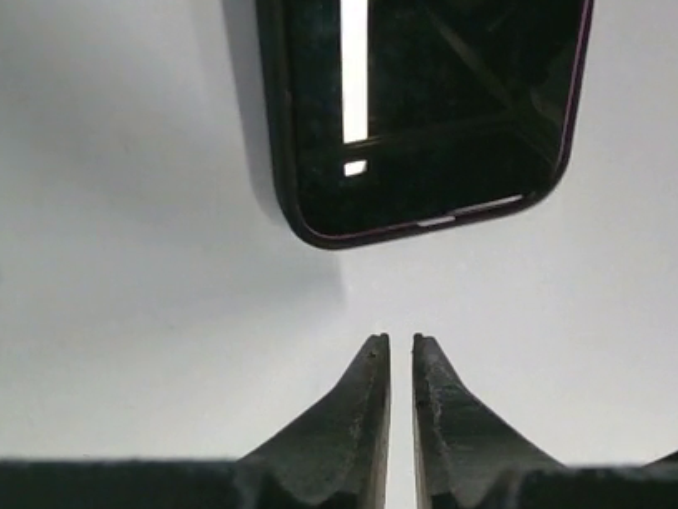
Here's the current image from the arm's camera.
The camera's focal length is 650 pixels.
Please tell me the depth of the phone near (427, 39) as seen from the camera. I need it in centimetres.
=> 13.5 centimetres
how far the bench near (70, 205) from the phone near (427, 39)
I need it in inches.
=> 3.2 inches
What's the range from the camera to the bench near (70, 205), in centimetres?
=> 13.3 centimetres
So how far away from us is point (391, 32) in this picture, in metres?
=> 0.131 metres
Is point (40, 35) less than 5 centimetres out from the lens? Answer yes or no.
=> no
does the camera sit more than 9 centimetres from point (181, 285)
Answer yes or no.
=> yes
